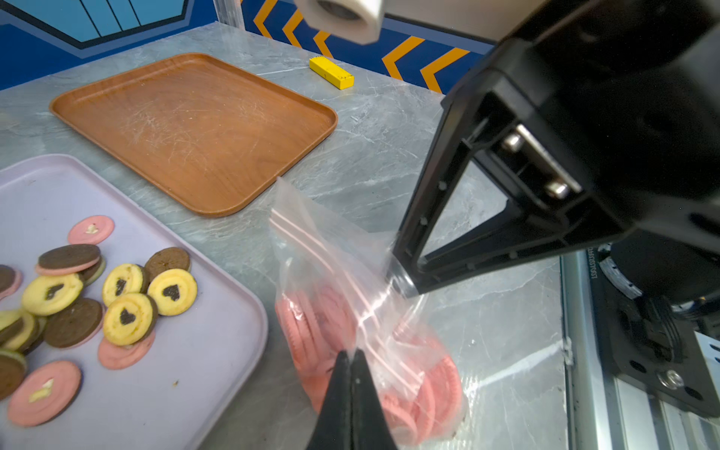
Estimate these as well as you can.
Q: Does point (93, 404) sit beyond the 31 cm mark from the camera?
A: No.
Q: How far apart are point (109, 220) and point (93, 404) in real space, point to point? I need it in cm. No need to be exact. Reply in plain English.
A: I get 14 cm.
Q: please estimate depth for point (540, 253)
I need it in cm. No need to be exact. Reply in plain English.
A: I'd estimate 9 cm.
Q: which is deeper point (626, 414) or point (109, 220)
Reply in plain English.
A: That's point (109, 220).
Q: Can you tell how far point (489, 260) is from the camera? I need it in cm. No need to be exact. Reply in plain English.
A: That's 10 cm.
